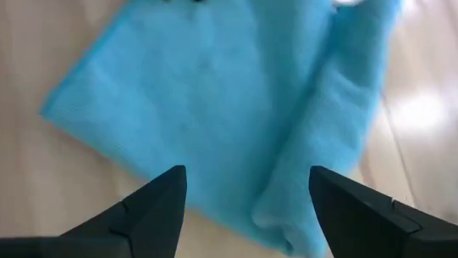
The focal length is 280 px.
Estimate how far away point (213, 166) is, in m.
0.18
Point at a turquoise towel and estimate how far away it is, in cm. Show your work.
Position in the image: (224, 85)
Endpoints: (102, 35), (366, 132)
Span in pixels = √((366 − 102)² + (132 − 35)²) = 281 px
Real span ≈ 19.2 cm
Distance = focal length × real span / span in pixels = 280 × 19.2 / 281 = 19.1 cm
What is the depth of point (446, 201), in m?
0.24
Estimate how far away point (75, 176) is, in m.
0.16
